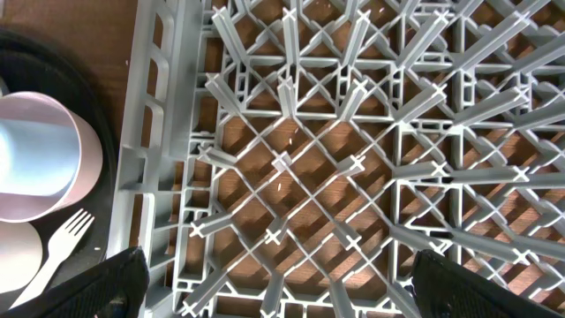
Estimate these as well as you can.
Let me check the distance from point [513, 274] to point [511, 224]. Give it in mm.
43 millimetres
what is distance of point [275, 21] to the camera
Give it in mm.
282 millimetres
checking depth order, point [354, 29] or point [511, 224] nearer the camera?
Point [354, 29]
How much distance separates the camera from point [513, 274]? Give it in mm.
249 millimetres
